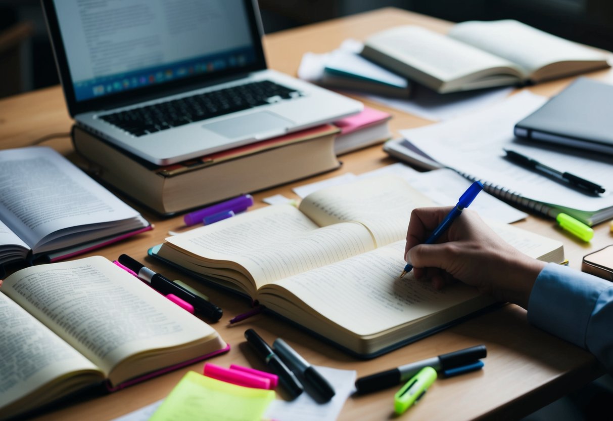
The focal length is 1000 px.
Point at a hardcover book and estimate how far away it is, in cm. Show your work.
Pixel: (210, 169)
Opposite edges: (94, 176), (337, 159)
Apparent size = sqrt((337 - 94)^2 + (176 - 159)^2) = 244 px
Physical size: about 24.0 cm
Depth = focal length * physical size / apparent size = 1000 * 24.0 / 244 = 98.4 cm
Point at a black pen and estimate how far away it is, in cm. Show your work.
Pixel: (418, 366)
Opposite edges: (356, 386), (485, 349)
Apparent size = sqrt((485 - 356)^2 + (386 - 349)^2) = 134 px
Physical size: about 9.8 cm
Depth = focal length * physical size / apparent size = 1000 * 9.8 / 134 = 73.1 cm
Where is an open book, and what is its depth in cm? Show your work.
Pixel: (337, 264)
Opposite edges: (156, 249), (561, 258)
Apparent size = sqrt((561 - 156)^2 + (258 - 249)^2) = 405 px
Physical size: about 33.6 cm
Depth = focal length * physical size / apparent size = 1000 * 33.6 / 405 = 83.0 cm
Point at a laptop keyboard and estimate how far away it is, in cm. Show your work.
Pixel: (199, 108)
Opposite edges: (105, 121), (298, 91)
Apparent size = sqrt((298 - 105)^2 + (121 - 91)^2) = 195 px
Physical size: about 20.7 cm
Depth = focal length * physical size / apparent size = 1000 * 20.7 / 195 = 106.2 cm
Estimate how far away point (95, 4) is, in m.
1.049
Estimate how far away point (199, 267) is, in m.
0.846
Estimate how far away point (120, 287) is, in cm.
80.3
